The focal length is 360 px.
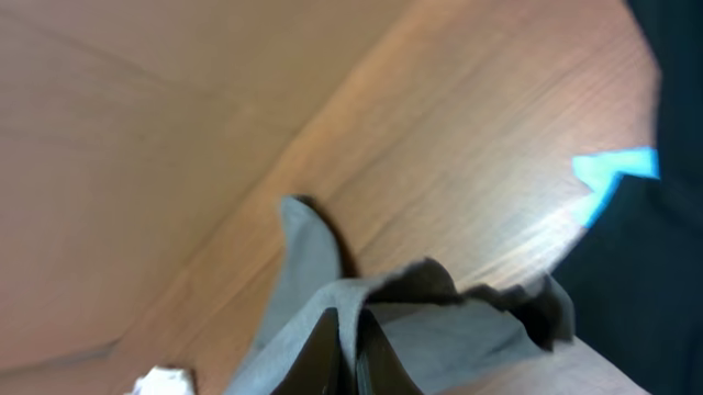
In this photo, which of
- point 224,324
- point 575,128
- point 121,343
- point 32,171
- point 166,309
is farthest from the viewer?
point 121,343

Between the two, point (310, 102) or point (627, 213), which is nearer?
point (627, 213)

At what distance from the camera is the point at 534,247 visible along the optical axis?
377mm

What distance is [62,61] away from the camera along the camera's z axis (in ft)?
1.312

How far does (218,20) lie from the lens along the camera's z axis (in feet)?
1.450

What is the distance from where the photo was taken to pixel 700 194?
0.927 feet

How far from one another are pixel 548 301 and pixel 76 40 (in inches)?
22.59

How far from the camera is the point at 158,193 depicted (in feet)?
2.034

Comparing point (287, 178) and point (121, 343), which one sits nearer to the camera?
point (287, 178)

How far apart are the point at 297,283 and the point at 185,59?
360 millimetres

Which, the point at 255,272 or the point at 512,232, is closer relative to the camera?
the point at 512,232

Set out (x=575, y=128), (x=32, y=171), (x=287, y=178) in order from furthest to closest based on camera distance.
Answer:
(x=287, y=178)
(x=32, y=171)
(x=575, y=128)

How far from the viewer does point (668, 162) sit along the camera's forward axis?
0.302 metres

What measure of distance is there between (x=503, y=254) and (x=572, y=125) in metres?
0.155

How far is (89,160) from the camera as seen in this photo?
51.0 cm

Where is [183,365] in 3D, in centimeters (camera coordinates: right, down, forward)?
(-35.4, 36.7, 76.2)

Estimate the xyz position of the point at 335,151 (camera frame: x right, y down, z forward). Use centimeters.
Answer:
(-2.1, -7.2, 58.6)

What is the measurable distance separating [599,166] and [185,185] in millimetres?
610

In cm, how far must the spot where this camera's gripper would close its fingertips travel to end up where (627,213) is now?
33.9

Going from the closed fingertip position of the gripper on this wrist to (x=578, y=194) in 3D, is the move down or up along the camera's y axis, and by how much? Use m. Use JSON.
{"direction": "up", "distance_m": 0.036}

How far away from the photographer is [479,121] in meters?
0.439

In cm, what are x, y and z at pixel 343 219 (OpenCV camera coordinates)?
(-0.8, 3.7, 55.1)

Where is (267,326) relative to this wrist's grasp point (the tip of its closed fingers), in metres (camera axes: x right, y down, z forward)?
(-0.136, 0.186, 0.505)

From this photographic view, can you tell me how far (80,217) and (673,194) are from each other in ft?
2.526

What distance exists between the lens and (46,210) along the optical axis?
1.771 ft

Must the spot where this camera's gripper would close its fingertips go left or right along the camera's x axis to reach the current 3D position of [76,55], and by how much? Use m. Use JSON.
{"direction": "left", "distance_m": 0.309}

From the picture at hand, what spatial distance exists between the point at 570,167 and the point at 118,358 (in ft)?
3.844
